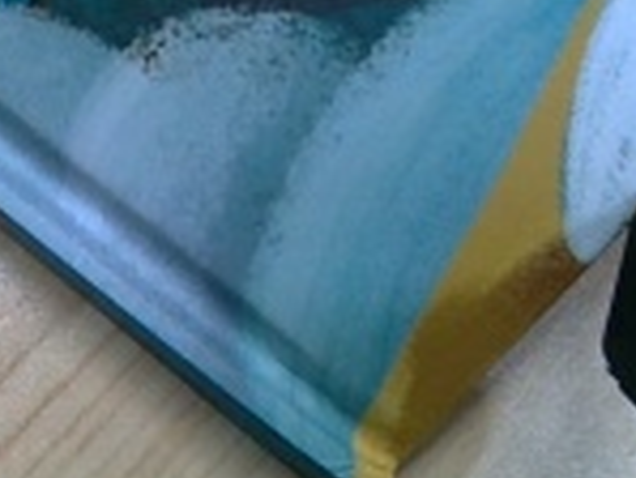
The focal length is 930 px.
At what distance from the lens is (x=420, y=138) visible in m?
0.088

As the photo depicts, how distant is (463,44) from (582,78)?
0.011 m

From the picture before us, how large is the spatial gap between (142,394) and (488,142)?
0.043 metres

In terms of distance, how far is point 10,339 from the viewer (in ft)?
0.315

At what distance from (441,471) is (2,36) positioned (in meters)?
0.067

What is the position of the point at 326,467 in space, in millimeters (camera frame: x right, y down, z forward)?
(0, 23, 96)

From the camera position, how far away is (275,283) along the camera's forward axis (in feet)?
0.294

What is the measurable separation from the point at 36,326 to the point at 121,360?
0.034 feet

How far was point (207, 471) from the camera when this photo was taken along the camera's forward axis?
0.100m

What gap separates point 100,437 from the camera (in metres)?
0.097

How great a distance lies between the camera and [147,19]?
0.086m

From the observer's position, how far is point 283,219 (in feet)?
0.291

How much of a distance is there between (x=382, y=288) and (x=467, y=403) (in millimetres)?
29

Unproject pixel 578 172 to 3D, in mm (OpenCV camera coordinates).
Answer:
(22, -6, 90)

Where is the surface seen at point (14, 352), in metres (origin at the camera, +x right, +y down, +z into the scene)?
(-0.032, 0.012, 0.096)

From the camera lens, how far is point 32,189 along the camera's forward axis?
8.7 centimetres

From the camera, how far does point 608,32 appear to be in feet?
0.291

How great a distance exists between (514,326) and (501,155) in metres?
0.016
